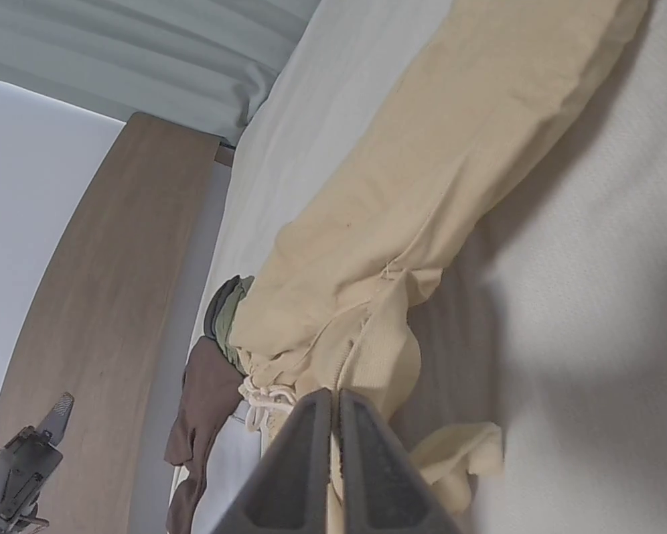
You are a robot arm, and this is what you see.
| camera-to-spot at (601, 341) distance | 112mm |
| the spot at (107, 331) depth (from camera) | 878mm |
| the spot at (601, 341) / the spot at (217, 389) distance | 463mm |
